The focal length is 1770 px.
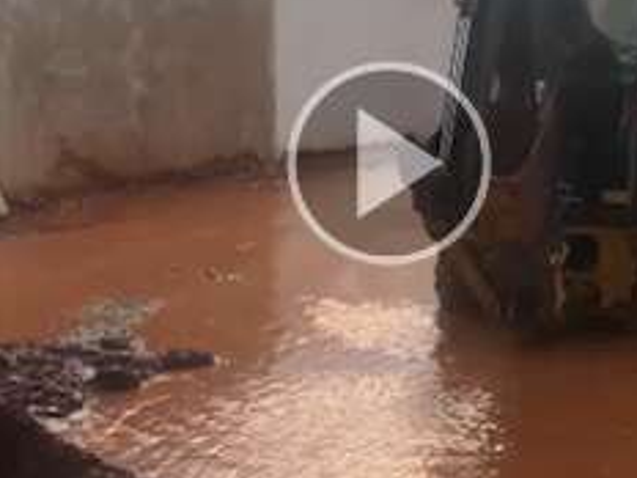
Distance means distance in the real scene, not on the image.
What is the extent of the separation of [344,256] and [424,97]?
810 cm

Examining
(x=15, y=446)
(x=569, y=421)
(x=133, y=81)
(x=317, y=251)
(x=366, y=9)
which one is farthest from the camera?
(x=366, y=9)

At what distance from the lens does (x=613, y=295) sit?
10.5m

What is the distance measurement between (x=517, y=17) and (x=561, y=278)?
1575 mm

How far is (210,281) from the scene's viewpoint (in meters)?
13.0

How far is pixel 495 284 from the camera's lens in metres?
10.4

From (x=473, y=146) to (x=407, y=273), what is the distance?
11.2ft

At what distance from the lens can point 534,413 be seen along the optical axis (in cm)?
929

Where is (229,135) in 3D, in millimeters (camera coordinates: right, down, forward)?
(-937, -1085, 18681)

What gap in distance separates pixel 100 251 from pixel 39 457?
6.78 metres

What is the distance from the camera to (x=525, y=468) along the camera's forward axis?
8290 mm

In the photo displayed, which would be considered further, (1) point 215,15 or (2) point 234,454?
(1) point 215,15

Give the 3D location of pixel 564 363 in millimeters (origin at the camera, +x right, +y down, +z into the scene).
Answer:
(1435, 729, 10339)

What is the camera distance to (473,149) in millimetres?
10046

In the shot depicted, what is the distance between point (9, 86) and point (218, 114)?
3.04 metres

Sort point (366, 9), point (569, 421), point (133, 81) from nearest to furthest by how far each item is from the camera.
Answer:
point (569, 421)
point (133, 81)
point (366, 9)

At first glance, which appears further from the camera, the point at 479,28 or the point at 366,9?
the point at 366,9

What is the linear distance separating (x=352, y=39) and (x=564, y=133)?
35.3 ft

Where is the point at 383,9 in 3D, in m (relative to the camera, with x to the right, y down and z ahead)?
(0.78, -2.76, 21.22)

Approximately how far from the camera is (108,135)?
1715 centimetres

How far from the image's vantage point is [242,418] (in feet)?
30.1

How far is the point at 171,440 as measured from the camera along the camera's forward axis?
28.7ft

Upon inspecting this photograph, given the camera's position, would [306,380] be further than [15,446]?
Yes
